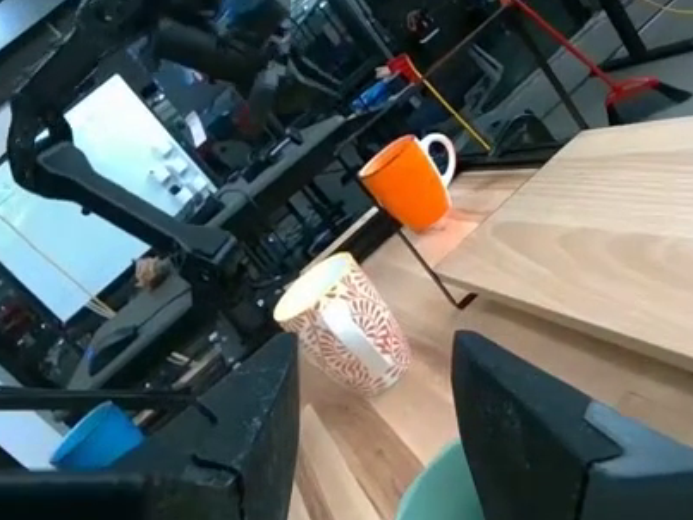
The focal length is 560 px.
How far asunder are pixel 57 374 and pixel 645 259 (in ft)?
12.202

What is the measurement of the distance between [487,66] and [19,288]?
318.6 cm

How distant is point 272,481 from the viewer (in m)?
0.075

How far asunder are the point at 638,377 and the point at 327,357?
233 millimetres

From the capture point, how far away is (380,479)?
0.393 metres

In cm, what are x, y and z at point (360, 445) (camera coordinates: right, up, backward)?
(1.0, -14.6, -44.1)

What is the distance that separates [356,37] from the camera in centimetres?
314.6

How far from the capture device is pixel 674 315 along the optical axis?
27.5 cm

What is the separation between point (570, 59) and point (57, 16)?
3125 mm

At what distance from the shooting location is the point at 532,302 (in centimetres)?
36.2

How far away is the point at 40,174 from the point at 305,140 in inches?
22.03

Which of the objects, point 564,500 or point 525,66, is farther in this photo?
point 525,66

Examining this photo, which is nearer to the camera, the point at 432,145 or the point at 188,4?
the point at 188,4

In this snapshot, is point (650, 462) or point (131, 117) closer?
point (650, 462)

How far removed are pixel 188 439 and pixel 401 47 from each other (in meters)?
2.654

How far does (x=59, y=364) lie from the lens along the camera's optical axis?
339.6cm

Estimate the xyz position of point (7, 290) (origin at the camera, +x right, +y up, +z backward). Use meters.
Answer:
(-2.023, -0.179, -3.261)

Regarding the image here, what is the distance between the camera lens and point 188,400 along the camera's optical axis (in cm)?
74.8

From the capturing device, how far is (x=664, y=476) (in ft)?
0.182

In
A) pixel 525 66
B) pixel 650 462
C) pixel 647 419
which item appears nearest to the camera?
pixel 650 462

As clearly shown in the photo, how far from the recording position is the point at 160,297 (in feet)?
4.253

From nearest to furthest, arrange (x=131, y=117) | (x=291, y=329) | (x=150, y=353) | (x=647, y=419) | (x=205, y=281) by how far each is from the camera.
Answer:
1. (x=647, y=419)
2. (x=291, y=329)
3. (x=205, y=281)
4. (x=150, y=353)
5. (x=131, y=117)

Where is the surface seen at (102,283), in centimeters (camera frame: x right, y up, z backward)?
(-151.4, -14.3, -341.4)
